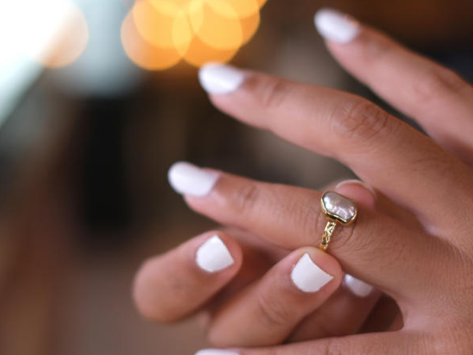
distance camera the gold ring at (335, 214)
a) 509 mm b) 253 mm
b
